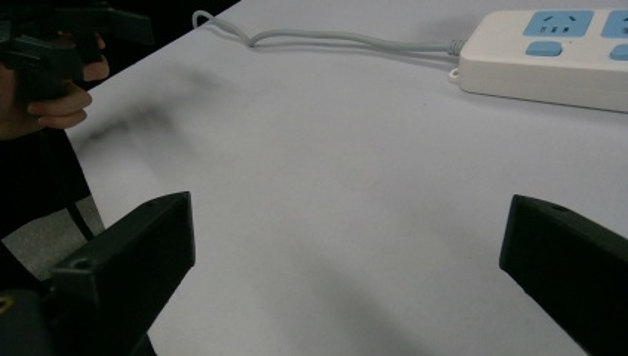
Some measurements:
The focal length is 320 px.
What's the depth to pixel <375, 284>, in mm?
165
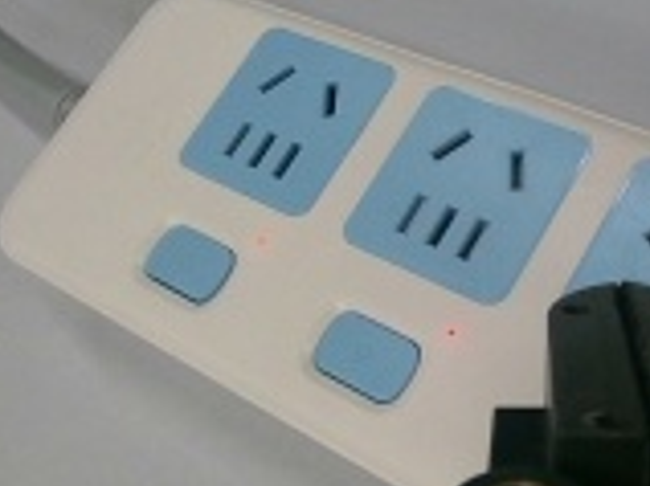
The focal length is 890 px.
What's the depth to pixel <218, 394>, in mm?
188
